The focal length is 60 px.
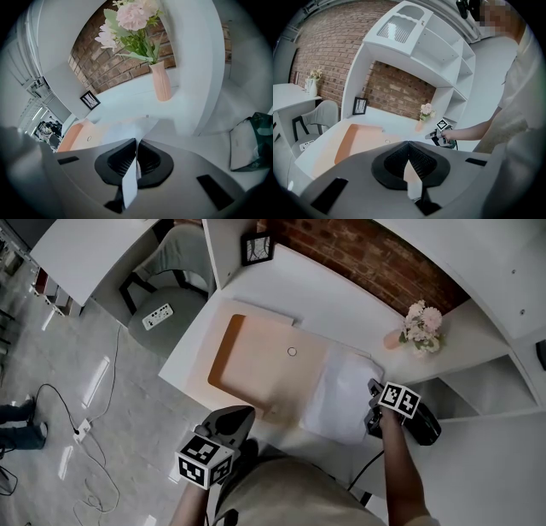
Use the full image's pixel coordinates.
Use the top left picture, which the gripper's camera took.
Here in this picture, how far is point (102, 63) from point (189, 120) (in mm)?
545

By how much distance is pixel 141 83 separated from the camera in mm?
302

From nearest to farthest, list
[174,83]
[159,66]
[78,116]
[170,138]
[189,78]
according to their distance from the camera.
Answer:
[189,78] < [170,138] < [159,66] < [174,83] < [78,116]

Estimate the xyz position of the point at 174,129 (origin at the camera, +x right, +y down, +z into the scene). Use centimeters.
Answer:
(9.2, 5.4, 13.7)

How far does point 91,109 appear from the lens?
1.734 feet

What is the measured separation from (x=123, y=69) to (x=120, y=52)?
10.1 cm

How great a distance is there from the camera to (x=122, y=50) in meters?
0.272

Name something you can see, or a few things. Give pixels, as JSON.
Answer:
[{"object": "paper", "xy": [121, 128]}]

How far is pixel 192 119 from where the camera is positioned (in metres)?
0.130

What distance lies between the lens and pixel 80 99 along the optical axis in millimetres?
453

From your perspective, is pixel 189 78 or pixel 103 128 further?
pixel 103 128

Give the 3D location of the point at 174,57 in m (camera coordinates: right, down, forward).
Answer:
(0.133, -0.176, 0.171)

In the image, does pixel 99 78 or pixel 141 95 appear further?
pixel 99 78

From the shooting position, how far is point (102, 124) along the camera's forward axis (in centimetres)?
28.3

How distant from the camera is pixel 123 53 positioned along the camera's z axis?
0.929ft

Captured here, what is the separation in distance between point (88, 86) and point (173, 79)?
0.753 meters

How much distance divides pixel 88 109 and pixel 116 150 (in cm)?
61.9

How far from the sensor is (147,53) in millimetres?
122
